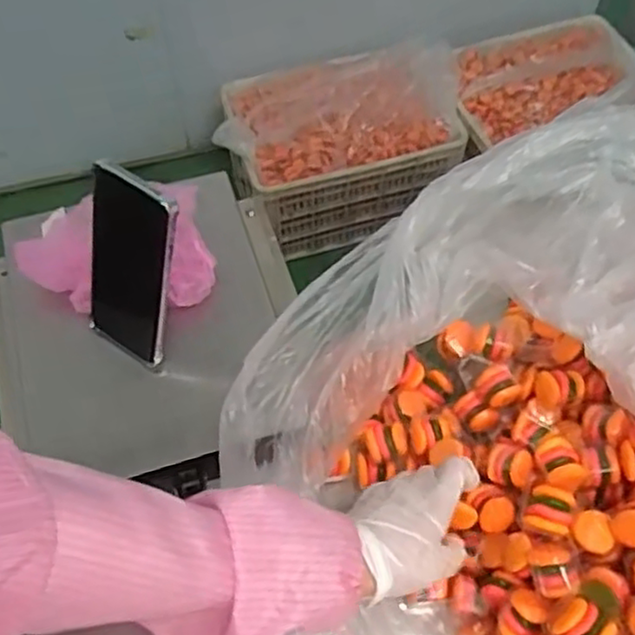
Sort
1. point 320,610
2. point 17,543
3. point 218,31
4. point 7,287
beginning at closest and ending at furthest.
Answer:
point 17,543 → point 320,610 → point 7,287 → point 218,31

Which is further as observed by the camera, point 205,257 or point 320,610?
point 205,257

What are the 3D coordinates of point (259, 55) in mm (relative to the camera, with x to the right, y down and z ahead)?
(-121, -552, 1471)

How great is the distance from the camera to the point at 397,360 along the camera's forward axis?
0.538m

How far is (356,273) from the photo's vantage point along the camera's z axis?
1.945ft

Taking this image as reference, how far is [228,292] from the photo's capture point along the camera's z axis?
0.741 m

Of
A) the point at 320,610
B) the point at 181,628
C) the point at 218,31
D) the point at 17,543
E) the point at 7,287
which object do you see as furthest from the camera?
the point at 218,31

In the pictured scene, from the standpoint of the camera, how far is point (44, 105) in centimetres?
152.1

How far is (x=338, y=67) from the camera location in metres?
1.488

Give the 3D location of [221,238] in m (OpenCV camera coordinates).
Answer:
(-0.100, -0.083, 0.726)

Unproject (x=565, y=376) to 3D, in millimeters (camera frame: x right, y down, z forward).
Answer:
(193, 46, 532)

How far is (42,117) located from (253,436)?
1266 millimetres

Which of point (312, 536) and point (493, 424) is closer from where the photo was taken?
point (312, 536)

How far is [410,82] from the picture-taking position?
1481 millimetres

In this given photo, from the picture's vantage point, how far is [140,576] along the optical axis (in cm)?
35.9

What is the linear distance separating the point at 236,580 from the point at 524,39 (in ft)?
5.151

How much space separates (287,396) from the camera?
0.557 meters

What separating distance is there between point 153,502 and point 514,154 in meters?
0.370

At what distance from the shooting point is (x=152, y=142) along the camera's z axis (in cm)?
177.4

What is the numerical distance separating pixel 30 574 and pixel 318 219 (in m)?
1.309

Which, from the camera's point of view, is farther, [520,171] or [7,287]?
[7,287]

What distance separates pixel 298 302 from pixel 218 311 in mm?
205

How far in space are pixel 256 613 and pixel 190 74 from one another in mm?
1365
